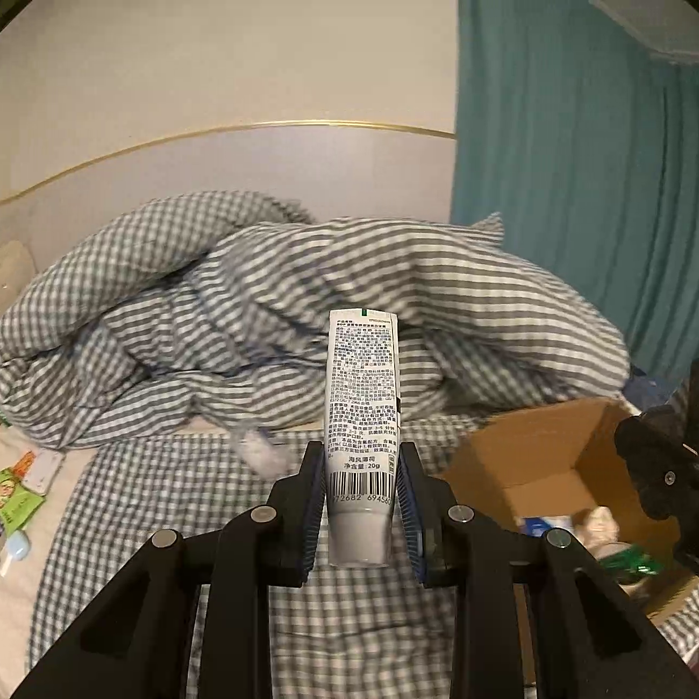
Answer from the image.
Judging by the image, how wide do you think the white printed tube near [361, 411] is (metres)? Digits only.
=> 0.028
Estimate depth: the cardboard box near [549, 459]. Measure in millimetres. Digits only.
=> 415
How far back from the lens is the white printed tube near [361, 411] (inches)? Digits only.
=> 5.0
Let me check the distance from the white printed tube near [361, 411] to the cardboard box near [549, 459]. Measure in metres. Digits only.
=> 0.415
